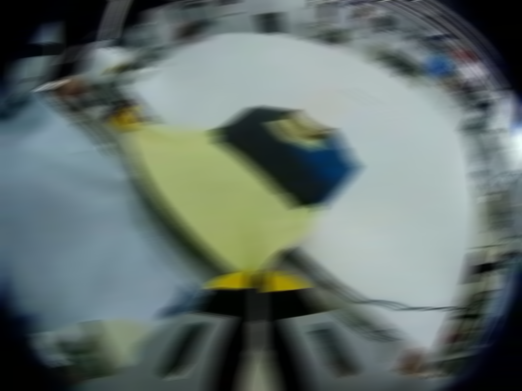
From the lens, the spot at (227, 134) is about 41 cm away.
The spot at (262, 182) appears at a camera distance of 32 cm.
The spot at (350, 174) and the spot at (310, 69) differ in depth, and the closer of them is the spot at (350, 174).
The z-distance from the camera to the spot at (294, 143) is 39 cm.
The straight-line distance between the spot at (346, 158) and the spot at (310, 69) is 51 cm.
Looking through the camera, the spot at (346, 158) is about 36 cm away.
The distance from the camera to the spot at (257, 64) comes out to 64 cm.
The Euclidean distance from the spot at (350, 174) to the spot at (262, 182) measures 19 cm.
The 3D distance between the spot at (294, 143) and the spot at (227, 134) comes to 16 cm.
